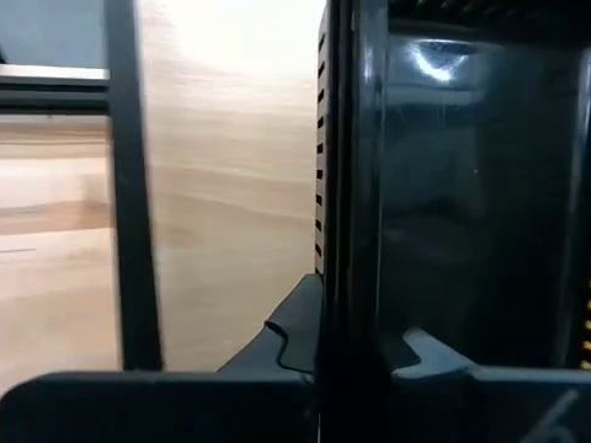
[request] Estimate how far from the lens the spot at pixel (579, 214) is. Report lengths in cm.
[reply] 18.4 cm.
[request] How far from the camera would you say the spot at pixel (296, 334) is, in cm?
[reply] 7.1 cm.
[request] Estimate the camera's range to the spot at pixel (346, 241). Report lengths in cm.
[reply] 7.9 cm.
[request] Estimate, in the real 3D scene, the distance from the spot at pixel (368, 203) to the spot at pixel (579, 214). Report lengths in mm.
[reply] 159 mm.
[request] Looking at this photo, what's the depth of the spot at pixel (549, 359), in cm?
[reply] 18.9 cm.
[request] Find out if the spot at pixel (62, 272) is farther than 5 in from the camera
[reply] Yes.
